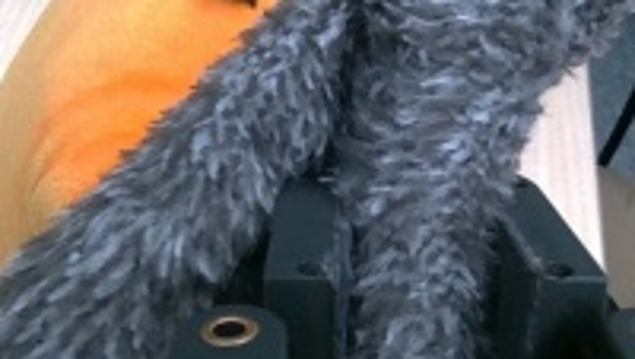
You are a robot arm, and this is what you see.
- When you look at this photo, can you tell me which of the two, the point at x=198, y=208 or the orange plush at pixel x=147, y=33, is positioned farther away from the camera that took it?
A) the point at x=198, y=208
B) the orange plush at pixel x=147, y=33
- B) the orange plush at pixel x=147, y=33
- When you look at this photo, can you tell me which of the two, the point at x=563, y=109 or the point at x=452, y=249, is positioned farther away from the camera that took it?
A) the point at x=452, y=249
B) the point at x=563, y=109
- B) the point at x=563, y=109
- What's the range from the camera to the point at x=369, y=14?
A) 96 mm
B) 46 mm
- A) 96 mm
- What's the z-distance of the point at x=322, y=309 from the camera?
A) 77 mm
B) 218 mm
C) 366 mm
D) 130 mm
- A) 77 mm
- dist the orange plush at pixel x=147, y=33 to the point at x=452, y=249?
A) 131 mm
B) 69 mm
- B) 69 mm
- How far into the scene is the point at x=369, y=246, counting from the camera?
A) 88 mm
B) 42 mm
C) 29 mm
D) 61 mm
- A) 88 mm
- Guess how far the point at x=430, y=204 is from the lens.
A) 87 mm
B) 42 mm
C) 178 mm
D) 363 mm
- A) 87 mm
